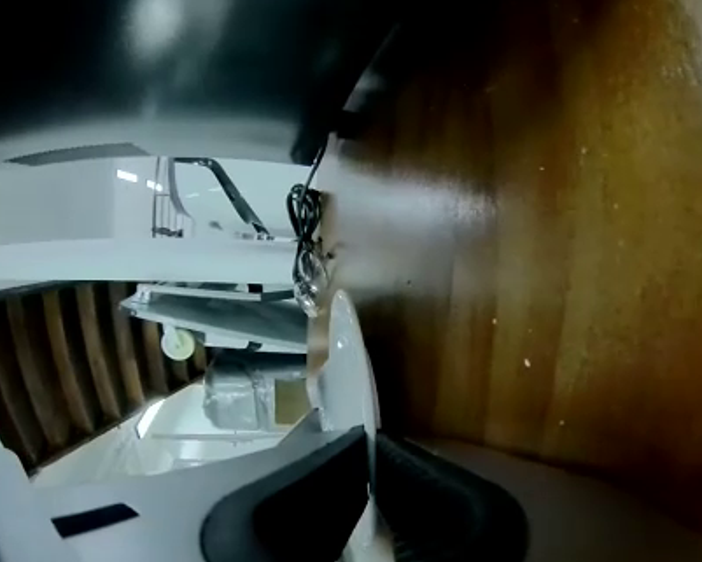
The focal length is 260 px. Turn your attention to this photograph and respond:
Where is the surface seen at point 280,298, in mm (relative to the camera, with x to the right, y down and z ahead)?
(-290, 71, 1084)

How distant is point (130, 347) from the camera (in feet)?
7.743

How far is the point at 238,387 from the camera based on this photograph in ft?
7.263

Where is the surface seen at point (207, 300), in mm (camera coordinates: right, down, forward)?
(-700, 86, 1219)

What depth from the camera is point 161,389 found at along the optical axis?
9.084 ft

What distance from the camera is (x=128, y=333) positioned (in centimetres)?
234.3

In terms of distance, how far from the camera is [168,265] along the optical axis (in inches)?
40.07

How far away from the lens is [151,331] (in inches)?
104.11

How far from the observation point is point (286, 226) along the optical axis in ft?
5.080

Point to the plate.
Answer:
[340,345]

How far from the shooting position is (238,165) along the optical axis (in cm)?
127.7
